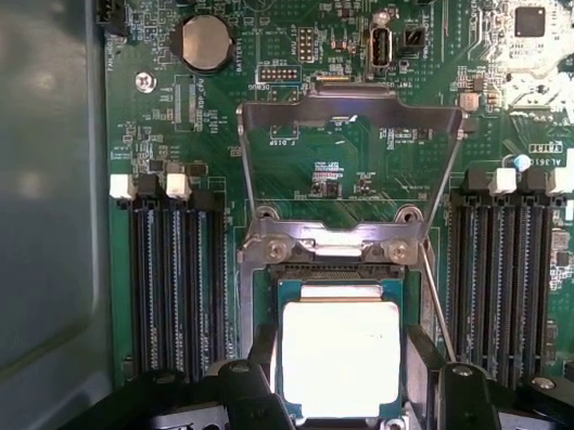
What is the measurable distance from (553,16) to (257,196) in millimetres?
130

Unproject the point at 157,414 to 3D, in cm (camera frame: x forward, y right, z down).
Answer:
(9.5, -2.8, 4.4)

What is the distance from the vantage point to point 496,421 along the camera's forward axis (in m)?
0.08

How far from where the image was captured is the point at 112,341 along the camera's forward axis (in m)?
0.18

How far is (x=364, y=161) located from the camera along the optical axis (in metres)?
0.16

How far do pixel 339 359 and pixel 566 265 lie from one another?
9.7 cm

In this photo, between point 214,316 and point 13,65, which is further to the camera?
point 214,316

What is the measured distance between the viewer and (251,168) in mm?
166

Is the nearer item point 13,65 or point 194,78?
point 13,65

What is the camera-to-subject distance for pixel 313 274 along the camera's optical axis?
0.16 metres

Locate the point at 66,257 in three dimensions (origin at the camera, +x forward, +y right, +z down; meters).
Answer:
(0.150, -0.076, 0.015)

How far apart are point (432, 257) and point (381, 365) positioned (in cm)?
4.7

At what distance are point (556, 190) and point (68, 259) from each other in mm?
170

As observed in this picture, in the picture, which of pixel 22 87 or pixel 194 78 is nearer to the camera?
pixel 22 87

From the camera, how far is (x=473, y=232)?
0.522 feet

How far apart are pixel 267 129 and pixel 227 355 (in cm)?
9.1

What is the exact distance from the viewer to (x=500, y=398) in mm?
99

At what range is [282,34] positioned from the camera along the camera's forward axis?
162mm

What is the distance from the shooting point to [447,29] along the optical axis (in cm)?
15.7

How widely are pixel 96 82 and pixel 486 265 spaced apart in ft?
0.54

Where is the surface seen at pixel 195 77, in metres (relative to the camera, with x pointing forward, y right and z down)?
(0.165, -0.035, -0.053)
